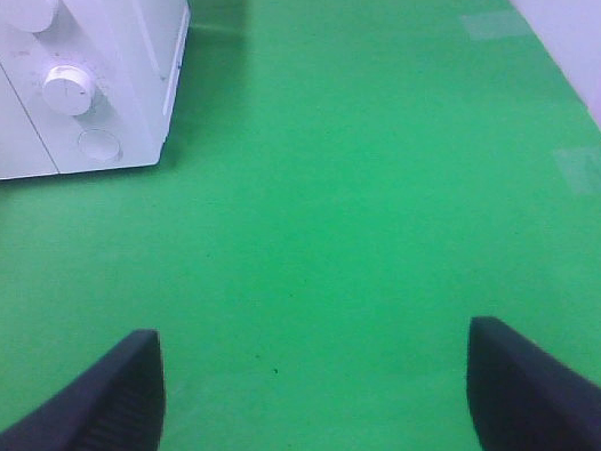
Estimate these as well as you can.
Input: Depth estimate for the spot at pixel (x=181, y=139), please. Use millimeters.
Output: 569 millimetres.
Input: Quick one: depth of the spot at pixel (x=469, y=219), in millimeters?
Output: 470 millimetres.
Input: What distance separates the spot at pixel (x=519, y=301) from the camera, in millimeters?
Output: 412 millimetres.
Input: The spot at pixel (x=215, y=188) — depth, in millimeters?
Output: 516 millimetres.
